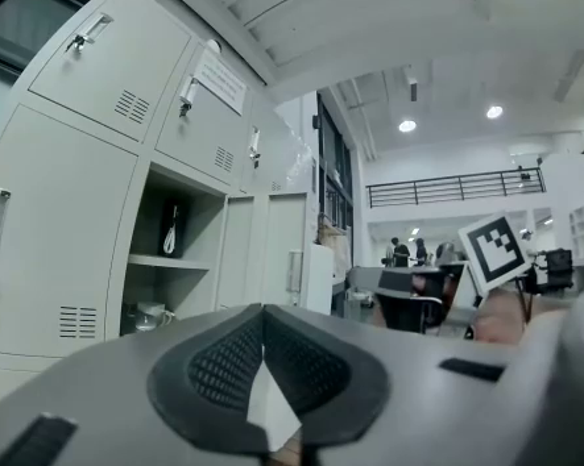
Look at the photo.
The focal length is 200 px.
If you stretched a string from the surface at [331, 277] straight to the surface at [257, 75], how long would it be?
About 1.75m.

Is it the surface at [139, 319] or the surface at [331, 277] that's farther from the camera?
The surface at [331, 277].

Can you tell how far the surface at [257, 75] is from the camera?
About 1.41m.

